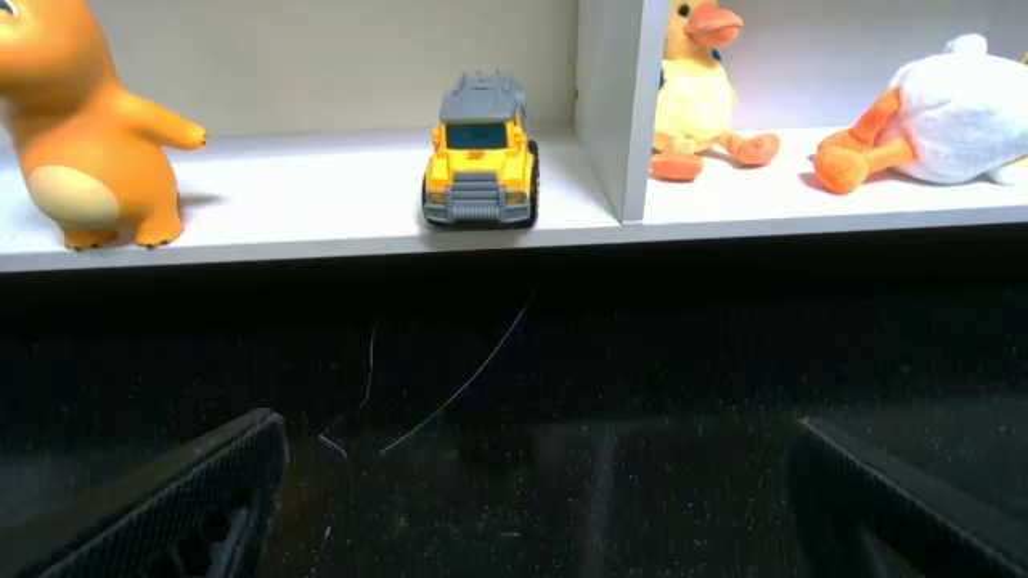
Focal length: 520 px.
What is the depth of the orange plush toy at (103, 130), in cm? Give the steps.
Real size ≈ 10.7 cm
Endpoints: (103, 34), (103, 243)
Size in the image = 243 - 34 = 209 px
Depth = focal length · real size / size in the image = 520 · 10.7 / 209 = 26.6 cm
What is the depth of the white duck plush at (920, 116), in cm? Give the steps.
Real size ≈ 7.2 cm
Endpoints: (918, 61), (924, 181)
Size in the image = √((924 - 918)² + (181 - 61)²) = 120 px
Depth = focal length · real size / size in the image = 520 · 7.2 / 120 = 31.2 cm
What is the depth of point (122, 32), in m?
0.405
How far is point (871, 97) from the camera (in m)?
0.440
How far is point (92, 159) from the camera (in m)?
0.255
